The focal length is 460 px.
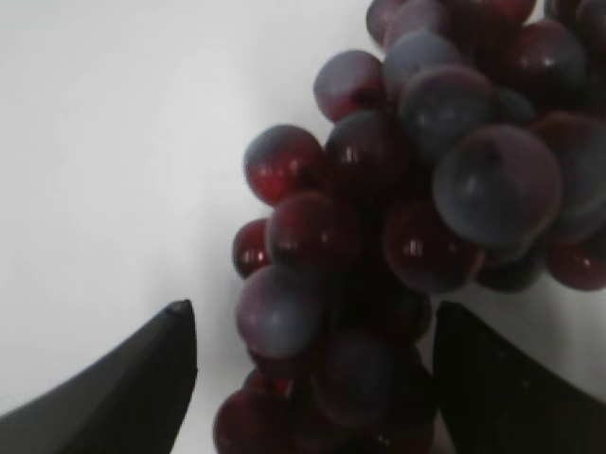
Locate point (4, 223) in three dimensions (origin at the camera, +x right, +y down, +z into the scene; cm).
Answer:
(-10.4, 0.3, 16.2)

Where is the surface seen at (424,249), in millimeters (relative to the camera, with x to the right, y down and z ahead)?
(21, 6, 82)

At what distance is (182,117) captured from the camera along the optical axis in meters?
0.150

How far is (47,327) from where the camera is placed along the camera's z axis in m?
0.164

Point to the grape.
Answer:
(417,218)

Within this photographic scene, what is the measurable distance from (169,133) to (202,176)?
1.7 cm

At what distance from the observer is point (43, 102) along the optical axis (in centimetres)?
15.5

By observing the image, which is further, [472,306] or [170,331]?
[472,306]

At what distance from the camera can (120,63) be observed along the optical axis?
0.150 m

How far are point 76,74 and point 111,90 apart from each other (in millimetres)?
13

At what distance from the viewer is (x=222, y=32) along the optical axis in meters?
0.145

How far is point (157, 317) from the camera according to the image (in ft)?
0.351

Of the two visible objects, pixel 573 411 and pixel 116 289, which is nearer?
pixel 573 411

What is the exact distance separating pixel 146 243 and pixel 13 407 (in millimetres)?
84

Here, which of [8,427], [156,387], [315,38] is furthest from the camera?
[315,38]

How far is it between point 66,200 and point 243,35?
0.265 feet

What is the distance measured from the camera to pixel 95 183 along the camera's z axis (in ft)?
0.510

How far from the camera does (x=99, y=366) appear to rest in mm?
86
